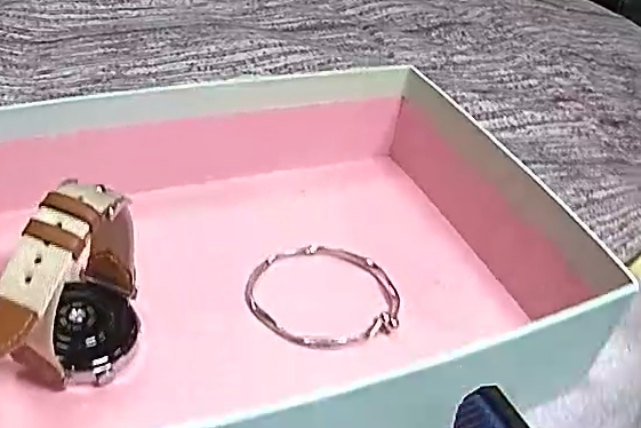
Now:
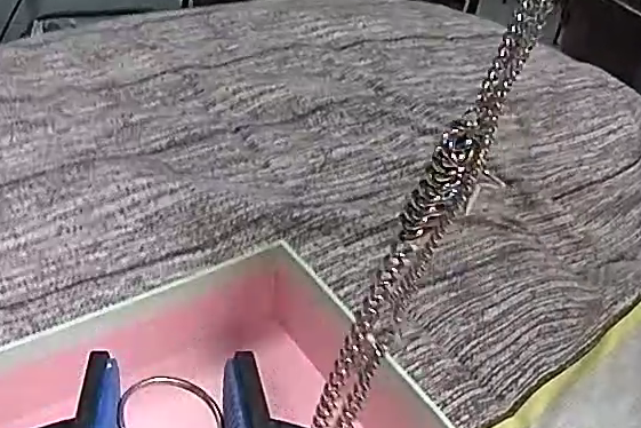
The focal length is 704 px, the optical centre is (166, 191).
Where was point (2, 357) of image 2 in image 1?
[136, 102]
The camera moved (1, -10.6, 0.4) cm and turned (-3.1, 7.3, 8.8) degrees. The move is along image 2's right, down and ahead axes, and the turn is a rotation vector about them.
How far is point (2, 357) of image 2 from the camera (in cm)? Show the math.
Match in image 1: (136, 102)
Lens distortion: too large to triangulate
Depth ≈ 25.6 cm
